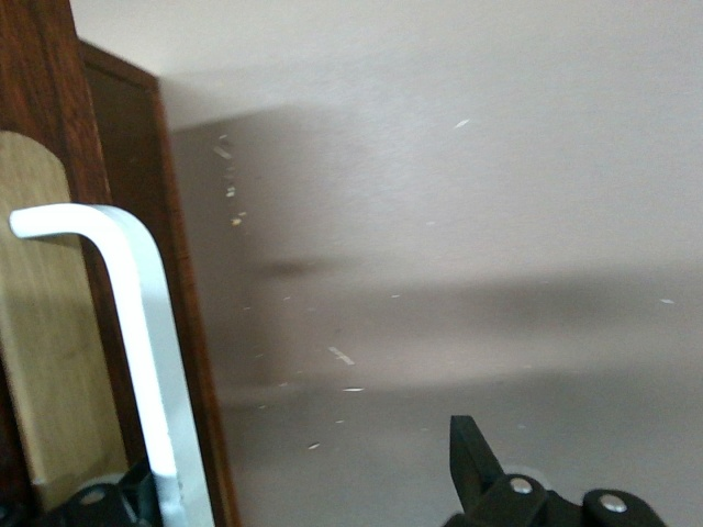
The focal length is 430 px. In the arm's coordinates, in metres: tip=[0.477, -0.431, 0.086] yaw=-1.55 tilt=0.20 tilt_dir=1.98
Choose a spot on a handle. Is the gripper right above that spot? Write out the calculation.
Handle: at (142, 362)
Going straight down, the gripper lands at: (367, 344)
Error right in the picture ≈ -0.034 m
Error up in the picture ≈ 0.048 m, after correcting for the viewing angle (in raw pixels, the point is below the landing spot)
Picture right, in the arm's axes = (cos(yaw), sin(yaw)) = (cos(-1.55), sin(-1.55)) = (0.021, -1.000)
Picture up, in the arm's axes = (-sin(yaw), cos(yaw)) = (1.000, 0.021)
Move = error right · picture right + error up · picture up = -0.034 · (0.021, -1.000) + 0.048 · (1.000, 0.021) = (0.047, 0.035) m
New position = tip + move = (0.477, -0.431) + (0.047, 0.035) = (0.524, -0.396) m
Distance to move = √(0.047² + 0.035²) = 0.059 m
Lined up (within 0.02 m)? 0.059 ≥ 0.02, so no
